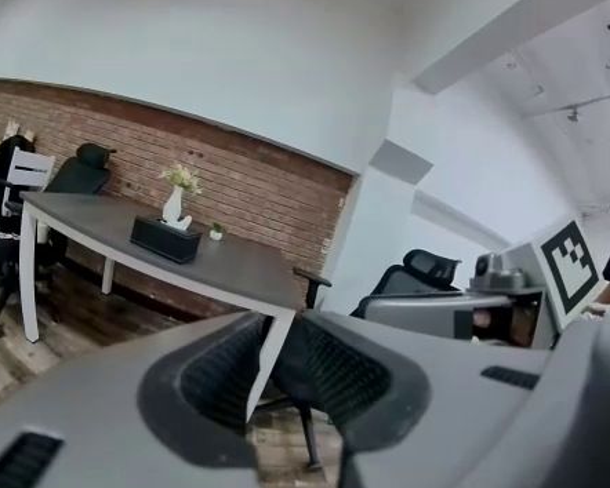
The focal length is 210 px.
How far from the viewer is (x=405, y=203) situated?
4.515 ft

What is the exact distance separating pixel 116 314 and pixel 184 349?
1.59 metres

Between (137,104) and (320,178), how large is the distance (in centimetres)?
147.9

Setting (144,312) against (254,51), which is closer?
(254,51)

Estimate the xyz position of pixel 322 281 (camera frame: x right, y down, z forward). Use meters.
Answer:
(0.096, 0.211, 1.162)

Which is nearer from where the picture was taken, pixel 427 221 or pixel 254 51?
pixel 254 51

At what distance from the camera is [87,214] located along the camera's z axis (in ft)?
1.85

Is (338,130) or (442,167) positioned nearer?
(338,130)

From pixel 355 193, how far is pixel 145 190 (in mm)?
1443

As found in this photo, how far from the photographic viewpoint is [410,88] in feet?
3.59

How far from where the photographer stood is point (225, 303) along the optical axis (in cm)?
140.0

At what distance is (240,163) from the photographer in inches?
50.21

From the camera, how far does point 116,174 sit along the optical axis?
106.9 centimetres

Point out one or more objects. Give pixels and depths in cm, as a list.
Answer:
- white vase [175, 206]: 105.7 cm
- tissue box [166, 239]: 57.4 cm

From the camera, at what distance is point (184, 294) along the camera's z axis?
1.32 metres

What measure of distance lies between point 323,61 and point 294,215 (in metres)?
1.14

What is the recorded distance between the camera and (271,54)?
3.428 ft

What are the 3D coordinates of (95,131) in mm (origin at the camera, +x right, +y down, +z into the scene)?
(-1552, -791, 951)
